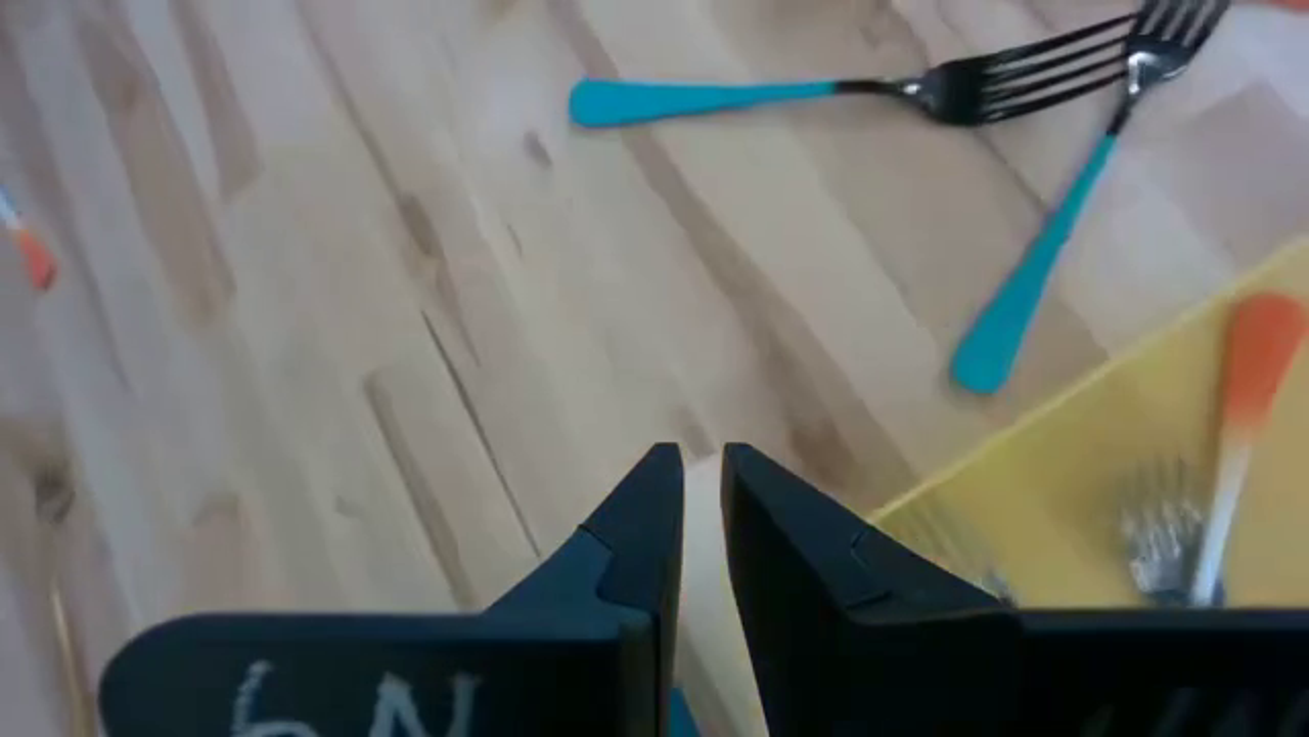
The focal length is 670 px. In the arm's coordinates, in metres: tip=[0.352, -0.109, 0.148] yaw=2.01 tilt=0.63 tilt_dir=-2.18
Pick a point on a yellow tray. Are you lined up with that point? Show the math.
Yellow tray: pixel (1029, 494)
Spot straight below the gripper: (817, 485)
Error right in the picture ≈ 0.069 m
Error up in the picture ≈ -0.003 m
Picture right, in the arm's axes = (cos(yaw), sin(yaw)) = (cos(2.01), sin(2.01)) = (-0.425, 0.905)
Picture up, in the arm's axes = (-sin(yaw), cos(yaw)) = (-0.905, -0.425)
Move = error right × picture right + error up × picture up = 0.069 × (-0.425, 0.905) + (-0.003) × (-0.905, -0.425) = (-0.027, 0.064) m
New position = tip + move = (0.352, -0.109) + (-0.027, 0.064) = (0.325, -0.045) m
Length of the move = √((-0.027)² + 0.064²) = 0.069 m
Lined up (within 0.02 m)? 0.069 ≥ 0.02, so no
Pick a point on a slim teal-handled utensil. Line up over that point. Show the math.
Slim teal-handled utensil: pixel (992, 340)
Spot straight below the gripper: (817, 485)
Error right in the picture ≈ 0.062 m
Error up in the picture ≈ 0.049 m
Picture right, in the arm's axes = (cos(yaw), sin(yaw)) = (cos(2.01), sin(2.01)) = (-0.425, 0.905)
Picture up, in the arm's axes = (-sin(yaw), cos(yaw)) = (-0.905, -0.425)
Move = error right × picture right + error up × picture up = 0.062 × (-0.425, 0.905) + 0.049 × (-0.905, -0.425) = (-0.071, 0.035) m
New position = tip + move = (0.352, -0.109) + (-0.071, 0.035) = (0.281, -0.074) m
Length of the move = √((-0.071)² + 0.035²) = 0.079 m
Lined up before the move (within 0.02 m)? 0.079 ≥ 0.02, so no
